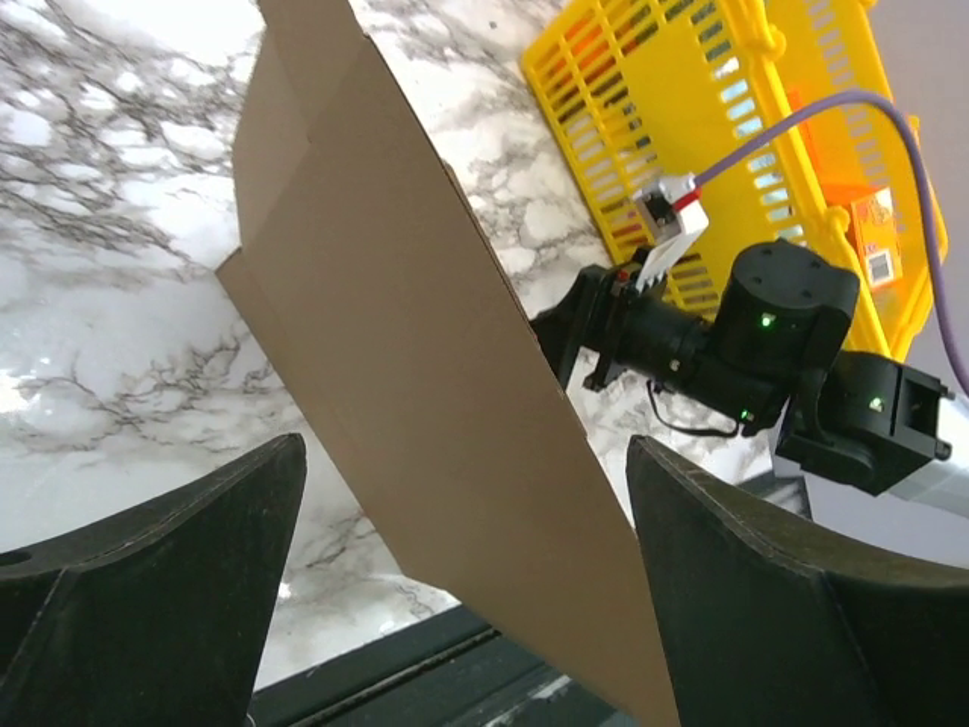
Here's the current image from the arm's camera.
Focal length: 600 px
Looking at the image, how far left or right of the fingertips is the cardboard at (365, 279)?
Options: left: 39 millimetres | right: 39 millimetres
left: 39 millimetres
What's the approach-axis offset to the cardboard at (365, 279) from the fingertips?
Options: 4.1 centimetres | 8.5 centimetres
8.5 centimetres
